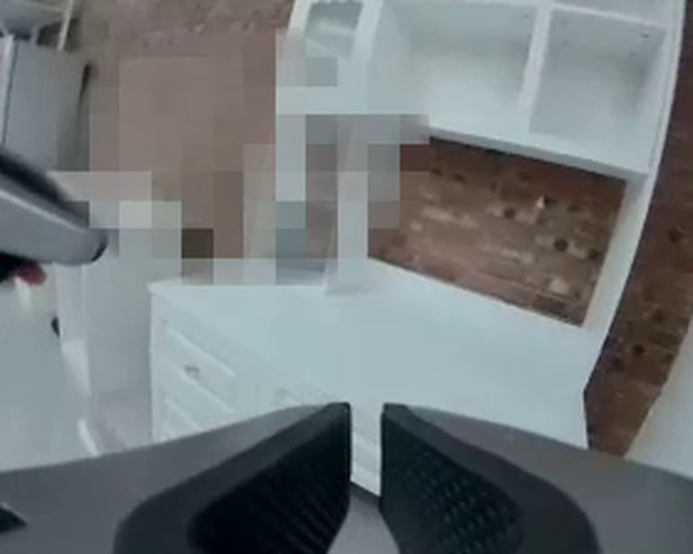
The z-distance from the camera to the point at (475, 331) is 982 mm.
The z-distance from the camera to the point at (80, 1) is 2092 mm.
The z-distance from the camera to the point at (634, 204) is 694 mm.
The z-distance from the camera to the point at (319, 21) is 905 mm.
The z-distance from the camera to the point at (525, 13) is 674 mm.
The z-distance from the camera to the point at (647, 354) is 919 mm.
